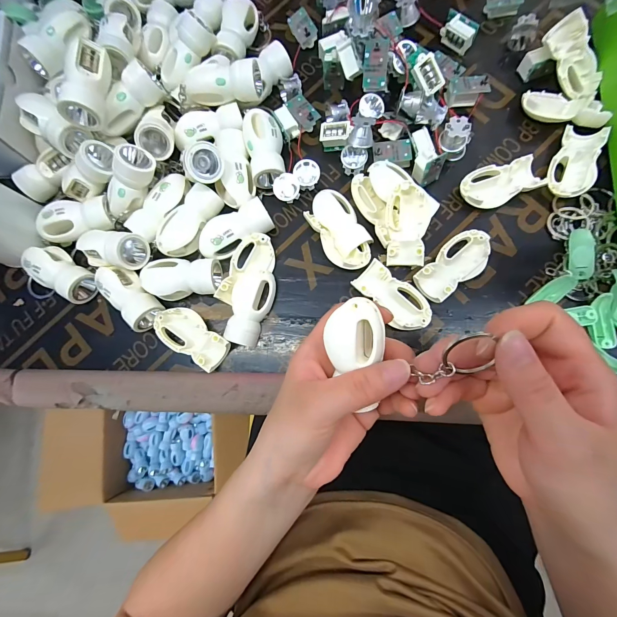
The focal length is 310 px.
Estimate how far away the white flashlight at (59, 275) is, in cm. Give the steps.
Edge pixels: (23, 251), (97, 294)
Actual span: about 7.5 cm
Apparent span = sqrt((97 - 23)^2 + (294 - 251)^2) = 86 px
Distance = focal length * actual span / apparent span = 310 * 7.5 / 86 = 27.0 cm
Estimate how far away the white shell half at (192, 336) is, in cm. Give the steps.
Edge pixels: (158, 312), (223, 360)
Actual span: about 6.9 cm
Apparent span = sqrt((223 - 158)^2 + (360 - 312)^2) = 81 px
Distance = focal length * actual span / apparent span = 310 * 6.9 / 81 = 26.4 cm
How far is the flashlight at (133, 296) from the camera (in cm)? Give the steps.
Edge pixels: (100, 267), (152, 327)
Actual span: about 6.8 cm
Apparent span = sqrt((152 - 100)^2 + (327 - 267)^2) = 79 px
Distance = focal length * actual span / apparent span = 310 * 6.8 / 79 = 26.7 cm
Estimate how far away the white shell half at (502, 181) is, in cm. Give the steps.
Edge pixels: (459, 192), (533, 157)
Actual span: about 7.0 cm
Apparent span = sqrt((533 - 459)^2 + (192 - 157)^2) = 82 px
Distance = focal length * actual span / apparent span = 310 * 7.0 / 82 = 26.5 cm
